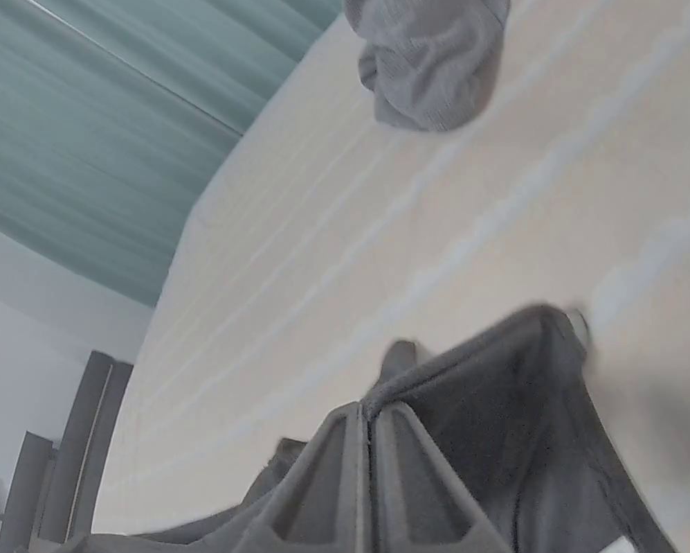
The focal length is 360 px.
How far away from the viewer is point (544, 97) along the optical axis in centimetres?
18.6

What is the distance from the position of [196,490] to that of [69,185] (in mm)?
2151

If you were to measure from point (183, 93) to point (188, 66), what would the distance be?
5.31 inches

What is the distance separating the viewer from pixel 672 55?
119mm

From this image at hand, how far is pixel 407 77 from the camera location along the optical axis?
23.0 cm

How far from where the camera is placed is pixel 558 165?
16.5 centimetres

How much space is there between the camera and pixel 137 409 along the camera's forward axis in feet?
2.513

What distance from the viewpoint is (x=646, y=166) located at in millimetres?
124

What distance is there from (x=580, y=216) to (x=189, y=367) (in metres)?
0.571

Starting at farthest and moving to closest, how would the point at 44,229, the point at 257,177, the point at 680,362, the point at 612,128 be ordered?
the point at 44,229 > the point at 257,177 > the point at 612,128 > the point at 680,362

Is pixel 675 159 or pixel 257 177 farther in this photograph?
pixel 257 177

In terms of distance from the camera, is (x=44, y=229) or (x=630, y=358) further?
(x=44, y=229)

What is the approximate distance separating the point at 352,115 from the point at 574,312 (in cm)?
38.2

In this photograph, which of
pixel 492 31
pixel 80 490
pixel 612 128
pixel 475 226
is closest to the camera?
pixel 612 128

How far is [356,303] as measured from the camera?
0.263 meters

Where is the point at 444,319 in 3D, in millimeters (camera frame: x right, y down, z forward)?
(54, 24, 192)

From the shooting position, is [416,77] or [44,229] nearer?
[416,77]

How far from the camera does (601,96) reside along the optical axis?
5.97 inches

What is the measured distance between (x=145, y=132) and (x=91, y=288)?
124.3cm

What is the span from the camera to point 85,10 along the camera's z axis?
3.600 feet

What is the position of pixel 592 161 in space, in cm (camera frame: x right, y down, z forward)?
(12.3, -5.3, 14.8)

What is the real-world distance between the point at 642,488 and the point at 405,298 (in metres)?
0.159

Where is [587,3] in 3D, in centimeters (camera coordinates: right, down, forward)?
(17.2, -18.5, 17.4)
